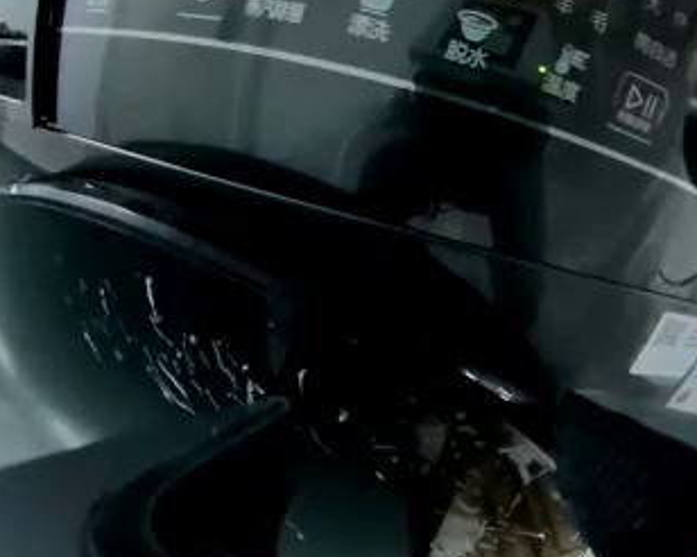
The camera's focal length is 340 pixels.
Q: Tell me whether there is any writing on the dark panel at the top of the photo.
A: Yes, there are pale characters and icons on the dark panel.
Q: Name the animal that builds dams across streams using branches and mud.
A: The beaver
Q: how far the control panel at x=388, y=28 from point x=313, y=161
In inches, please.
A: 1.8 in.
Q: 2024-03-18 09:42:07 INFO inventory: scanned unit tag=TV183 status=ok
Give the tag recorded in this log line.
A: The recorded tag is TV183.
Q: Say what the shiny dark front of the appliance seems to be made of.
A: It seems to be made of glossy plastic or glass.
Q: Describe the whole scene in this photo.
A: This is a close, dim view of the front of a dark, glossy appliance that looks like a washing machine, with Chinese labels and icons along the top. Below the panel is a dark curved shape with pale streaks and specks on it. Dark gripper parts reach in from the bottom of the view.
